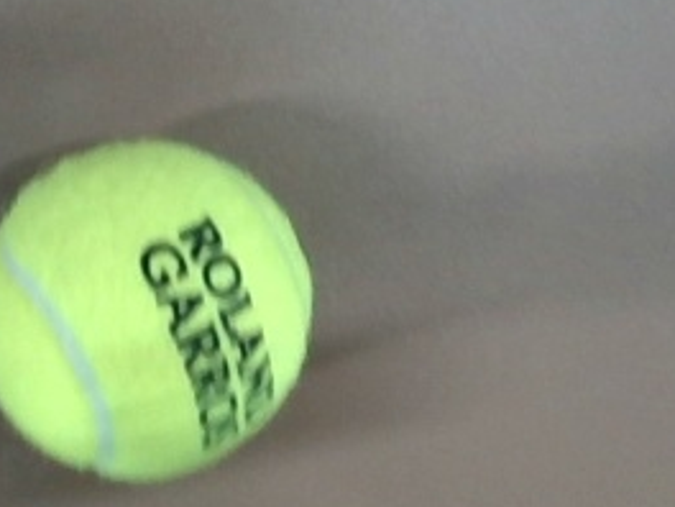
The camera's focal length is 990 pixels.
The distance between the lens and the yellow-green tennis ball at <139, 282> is 17.8 centimeters.
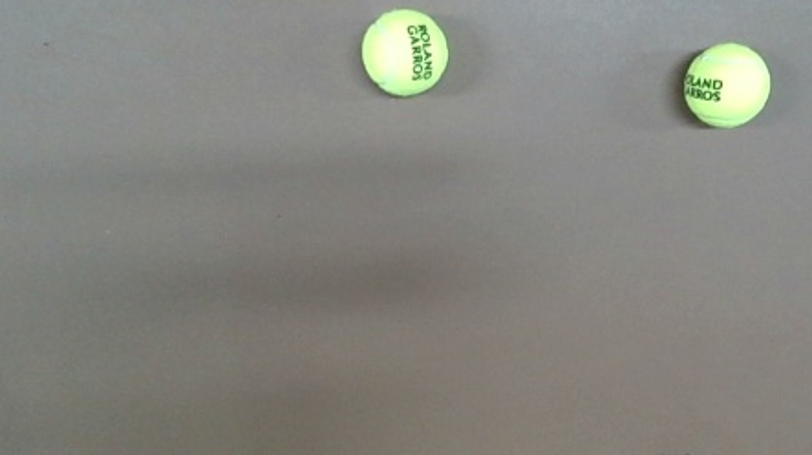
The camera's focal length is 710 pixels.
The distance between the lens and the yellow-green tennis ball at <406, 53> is 55.7 centimeters.
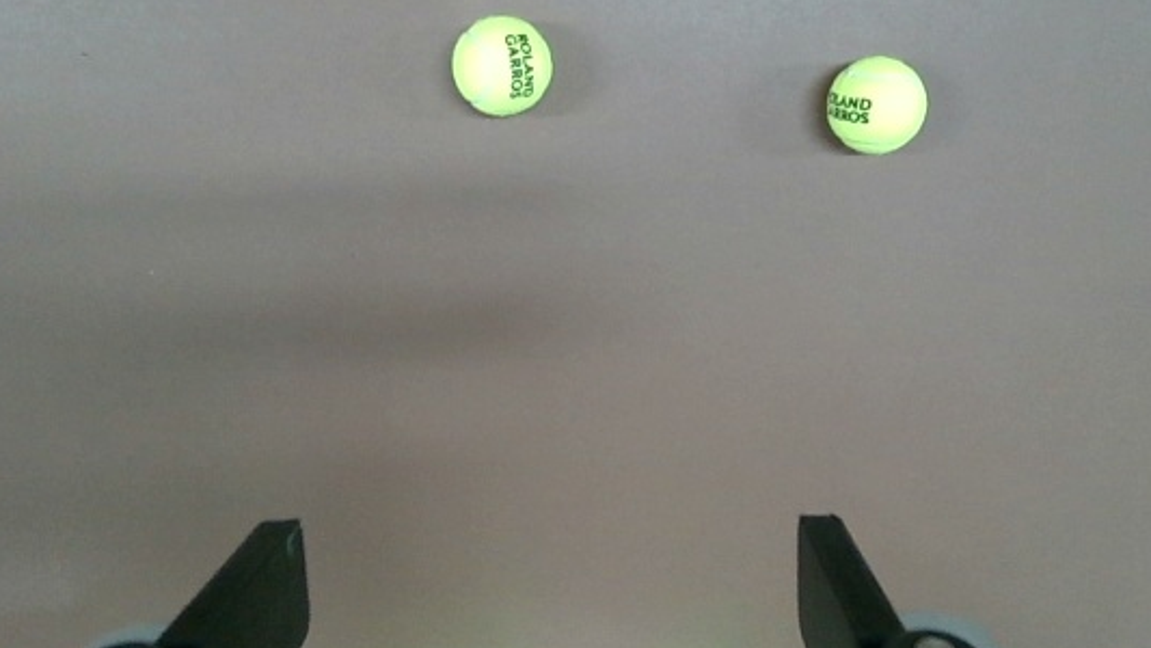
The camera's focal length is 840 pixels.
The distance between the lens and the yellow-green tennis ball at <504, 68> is 56.6 centimeters.
